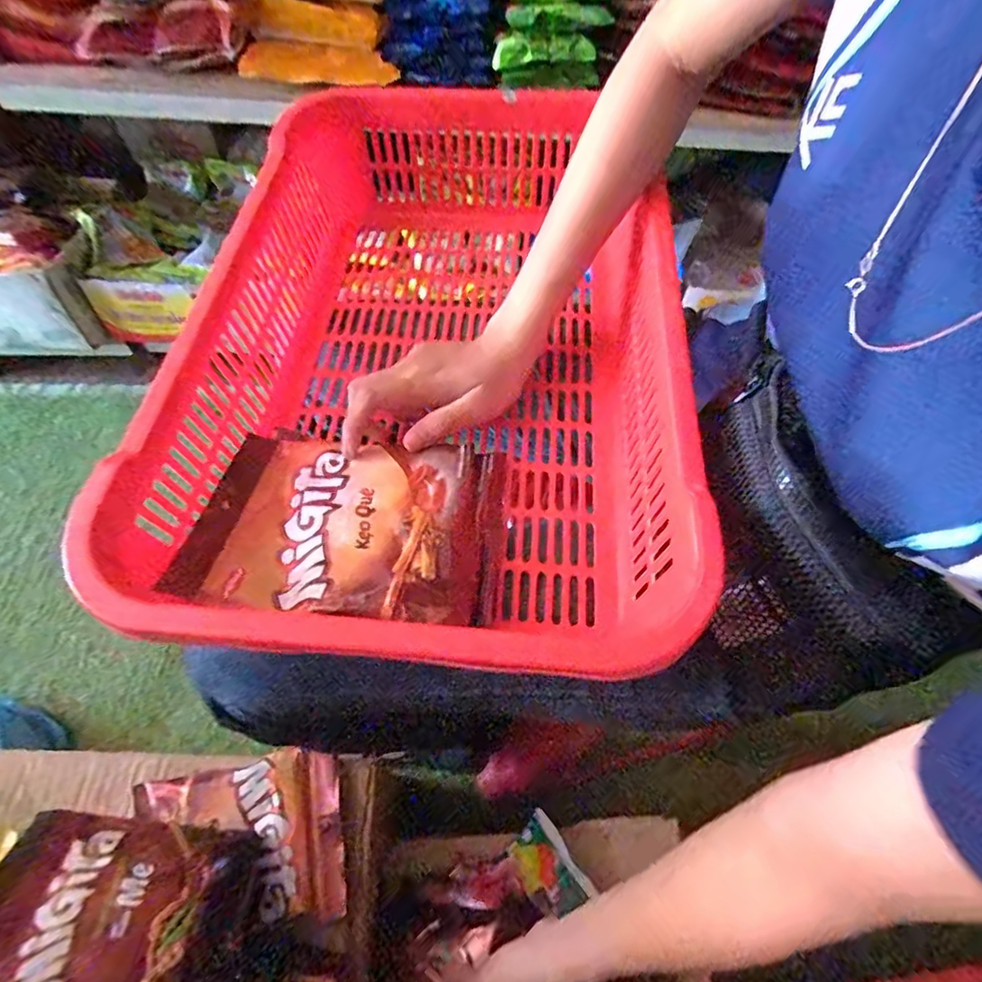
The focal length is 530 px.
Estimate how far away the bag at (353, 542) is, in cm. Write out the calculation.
Opposite edges: (191, 529), (501, 555)
Actual size ≈ 19.0 cm
Apparent size = √((501 − 191)² + (555 − 529)²) = 311 px
Distance from the camera = focal length × actual size / apparent size = 530 × 19.0 / 311 = 32.4 cm
